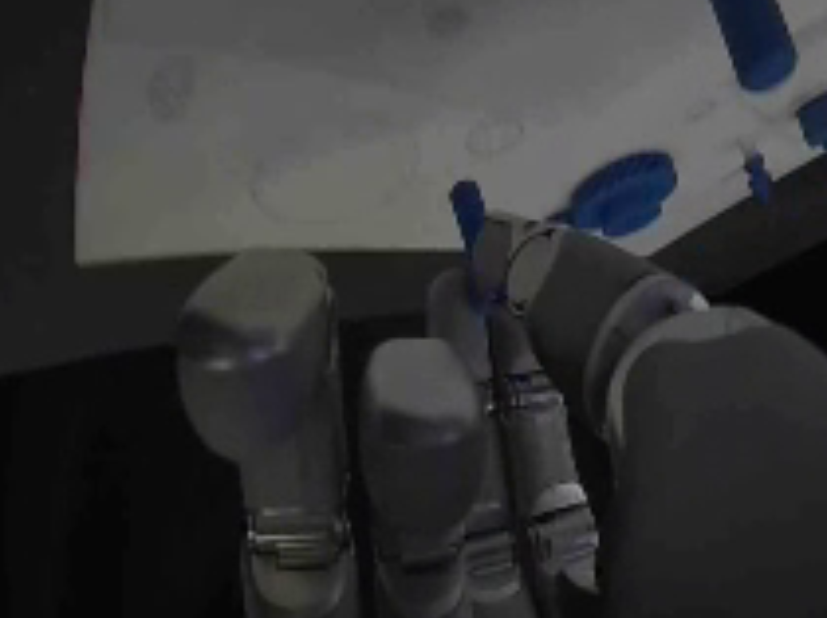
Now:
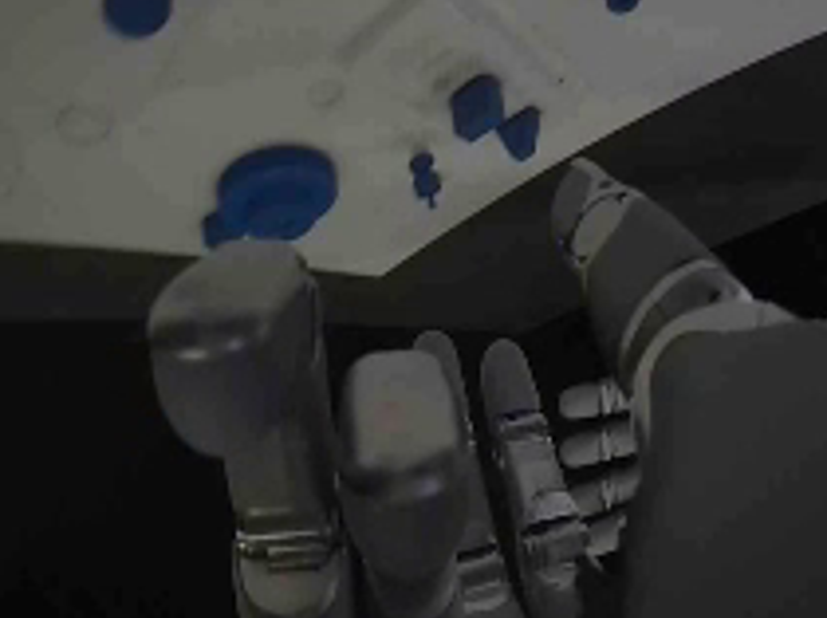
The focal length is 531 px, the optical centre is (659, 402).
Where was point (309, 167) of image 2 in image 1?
[662, 169]
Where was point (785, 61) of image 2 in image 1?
out of view
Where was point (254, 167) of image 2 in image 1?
[618, 172]
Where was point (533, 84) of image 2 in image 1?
out of view
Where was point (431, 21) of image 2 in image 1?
[812, 52]
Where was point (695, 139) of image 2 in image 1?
out of view
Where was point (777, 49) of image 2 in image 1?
out of view
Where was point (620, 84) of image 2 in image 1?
out of view
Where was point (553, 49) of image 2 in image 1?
out of view
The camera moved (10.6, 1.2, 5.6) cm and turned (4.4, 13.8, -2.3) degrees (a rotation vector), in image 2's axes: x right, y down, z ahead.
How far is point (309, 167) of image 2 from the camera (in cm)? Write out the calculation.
In image 1: (662, 169)
Lens distortion: too large to triangulate
Depth ≈ 20.6 cm
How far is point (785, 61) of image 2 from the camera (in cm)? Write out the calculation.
In image 1: out of view, so can't triangulate
Depth ≈ 30.2 cm
